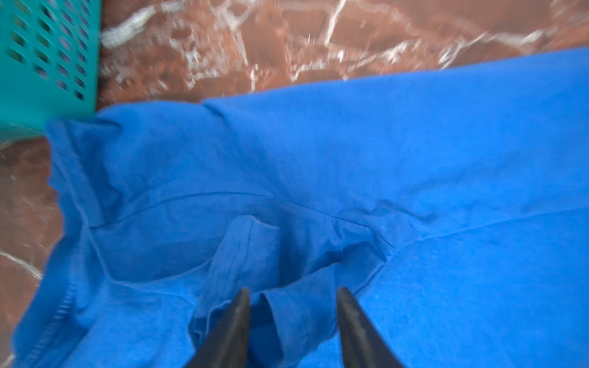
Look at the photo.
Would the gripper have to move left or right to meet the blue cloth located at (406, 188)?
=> right
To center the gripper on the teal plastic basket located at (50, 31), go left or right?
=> left
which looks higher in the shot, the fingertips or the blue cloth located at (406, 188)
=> the blue cloth located at (406, 188)
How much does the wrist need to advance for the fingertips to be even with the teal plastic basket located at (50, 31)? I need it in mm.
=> roughly 117 millimeters
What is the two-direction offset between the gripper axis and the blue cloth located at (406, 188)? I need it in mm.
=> 77 millimeters to the right, then 23 millimeters up
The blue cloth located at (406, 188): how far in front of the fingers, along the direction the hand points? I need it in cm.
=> roughly 6.0 centimeters
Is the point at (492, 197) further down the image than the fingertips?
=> no
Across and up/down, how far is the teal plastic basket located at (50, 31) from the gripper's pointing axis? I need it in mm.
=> 170 millimeters to the left, then 112 millimeters up
